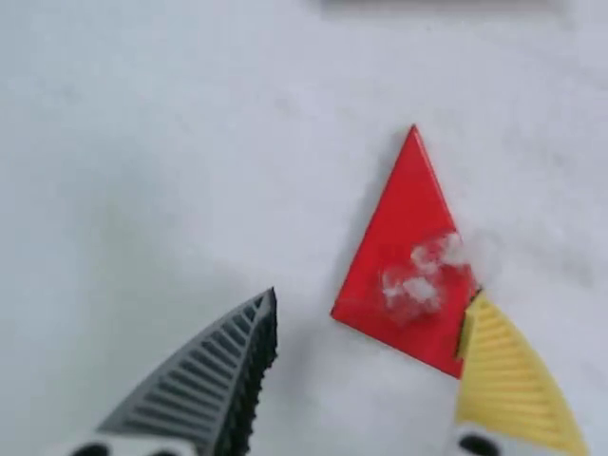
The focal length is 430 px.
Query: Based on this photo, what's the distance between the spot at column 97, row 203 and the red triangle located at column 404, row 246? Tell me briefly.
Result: It comes to 119 millimetres.
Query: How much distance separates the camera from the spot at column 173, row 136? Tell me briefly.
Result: Around 153 millimetres.
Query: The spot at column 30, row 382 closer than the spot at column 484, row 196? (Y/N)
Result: N
